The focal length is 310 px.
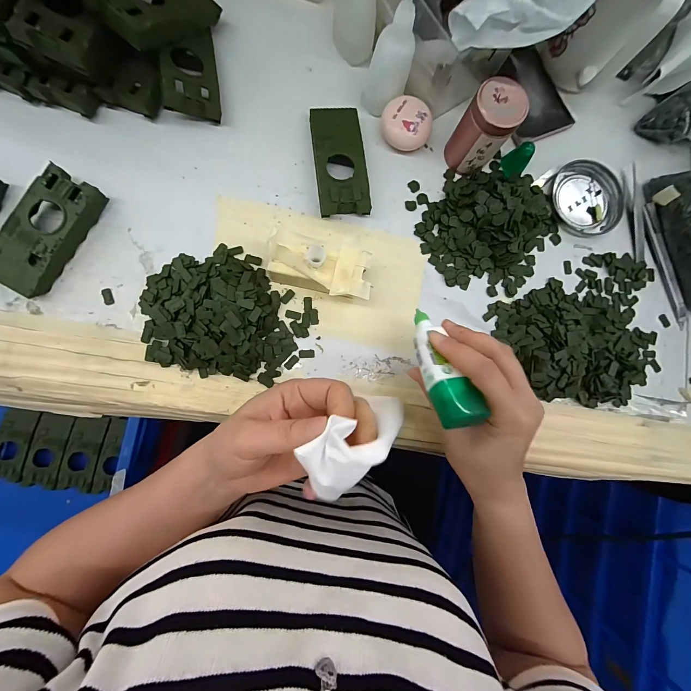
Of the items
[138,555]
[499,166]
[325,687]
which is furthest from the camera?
[499,166]

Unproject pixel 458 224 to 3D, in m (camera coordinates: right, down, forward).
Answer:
(0.110, -0.117, 0.299)

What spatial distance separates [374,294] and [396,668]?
0.255 m

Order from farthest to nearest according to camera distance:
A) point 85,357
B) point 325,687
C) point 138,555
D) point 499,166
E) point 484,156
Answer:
1. point 499,166
2. point 484,156
3. point 85,357
4. point 138,555
5. point 325,687

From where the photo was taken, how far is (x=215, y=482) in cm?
22.3

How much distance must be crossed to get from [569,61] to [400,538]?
48.3cm

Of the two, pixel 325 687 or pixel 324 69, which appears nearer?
pixel 325 687

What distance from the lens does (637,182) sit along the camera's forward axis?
1.072 ft

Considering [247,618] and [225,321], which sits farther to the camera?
[225,321]

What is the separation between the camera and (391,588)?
198 mm

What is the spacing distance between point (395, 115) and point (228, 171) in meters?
0.165

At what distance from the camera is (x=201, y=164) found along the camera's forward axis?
0.943 ft

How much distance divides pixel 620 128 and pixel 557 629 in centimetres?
50.4

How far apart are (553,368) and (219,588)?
12.14 inches

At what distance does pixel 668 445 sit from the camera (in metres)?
0.303

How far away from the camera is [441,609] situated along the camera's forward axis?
19.7 cm

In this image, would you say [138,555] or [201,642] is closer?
[201,642]

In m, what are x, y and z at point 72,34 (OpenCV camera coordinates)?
(-0.203, -0.232, 0.230)

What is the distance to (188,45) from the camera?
270 mm

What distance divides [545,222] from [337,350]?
0.816 feet

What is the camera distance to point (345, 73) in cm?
31.0

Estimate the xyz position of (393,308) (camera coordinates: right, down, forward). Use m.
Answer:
(0.046, -0.035, 0.295)

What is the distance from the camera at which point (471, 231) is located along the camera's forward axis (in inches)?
11.61
